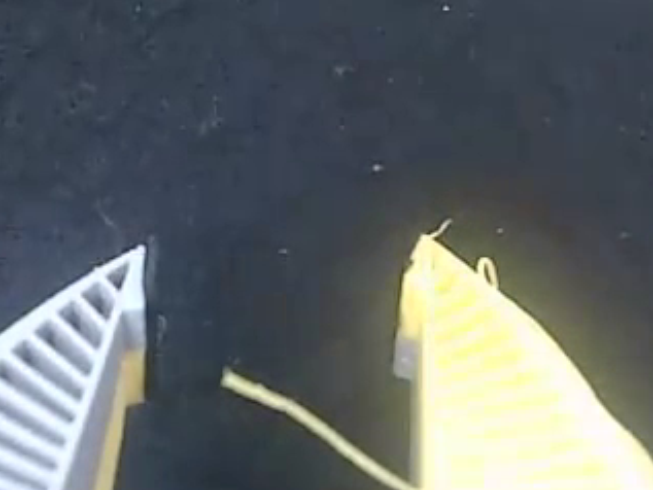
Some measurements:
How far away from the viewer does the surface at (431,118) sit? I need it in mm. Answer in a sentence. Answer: The depth of the surface at (431,118) is 215mm.
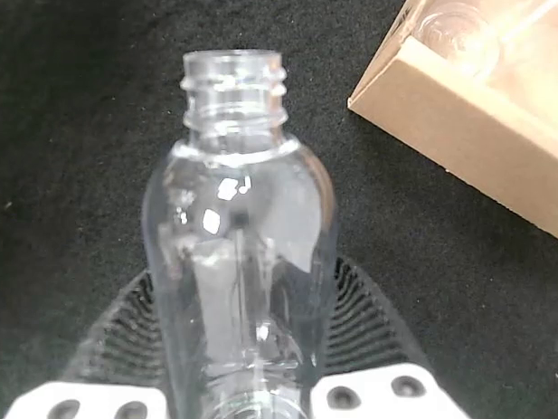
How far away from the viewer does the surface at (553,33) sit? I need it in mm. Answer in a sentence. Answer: The depth of the surface at (553,33) is 189mm.
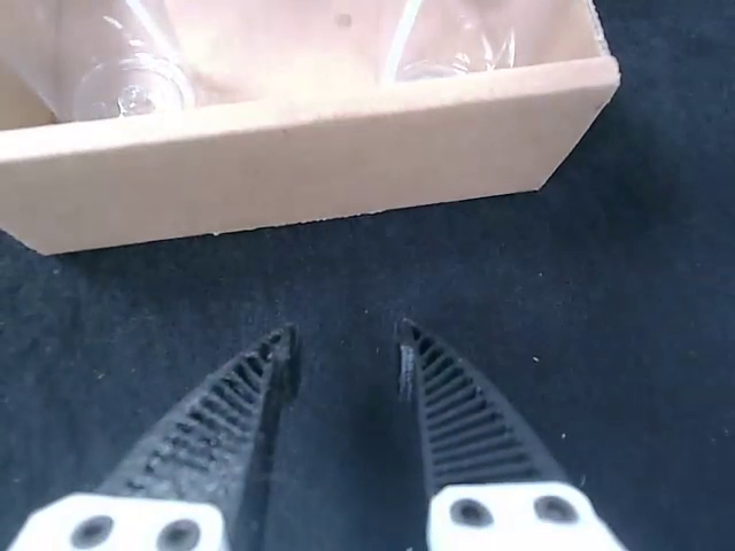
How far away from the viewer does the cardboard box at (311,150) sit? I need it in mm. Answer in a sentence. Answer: The depth of the cardboard box at (311,150) is 139mm.
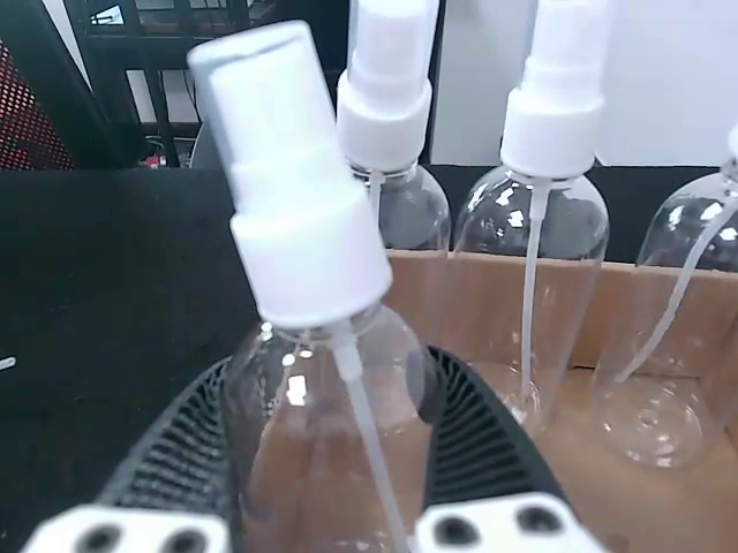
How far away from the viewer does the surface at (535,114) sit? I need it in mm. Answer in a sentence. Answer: The depth of the surface at (535,114) is 122mm.
